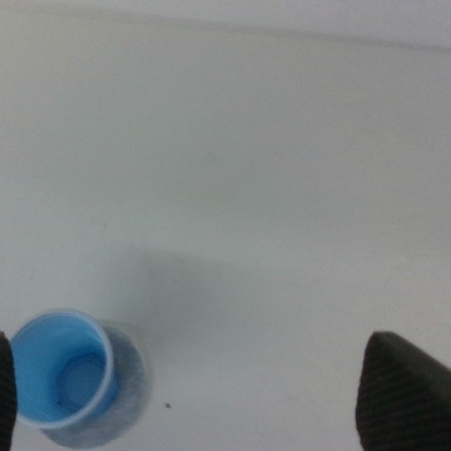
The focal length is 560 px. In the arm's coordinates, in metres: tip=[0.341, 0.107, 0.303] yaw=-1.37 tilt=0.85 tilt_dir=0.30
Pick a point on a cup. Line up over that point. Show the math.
Cup: at (65, 380)
Where the gripper would land: below the image
Offset right in the image ≈ -0.107 m
Offset up in the image ≈ 0.070 m
Image right, in the arm's axes = (cos(yaw), sin(yaw)) = (cos(-1.37), sin(-1.37)) = (0.199, -0.980)
Image up, in the arm's axes = (-sin(yaw), cos(yaw)) = (0.980, 0.199)
Move = offset right × image right + offset up × image up = -0.107 × (0.199, -0.980) + 0.070 × (0.980, 0.199) = (0.047, 0.119) m
New position = tip + move = (0.341, 0.107) + (0.047, 0.119) = (0.388, 0.226) m
Length of the move = √(0.047² + 0.119²) = 0.128 m
Already lined up (within 0.02 m)? 0.128 ≥ 0.02, so no
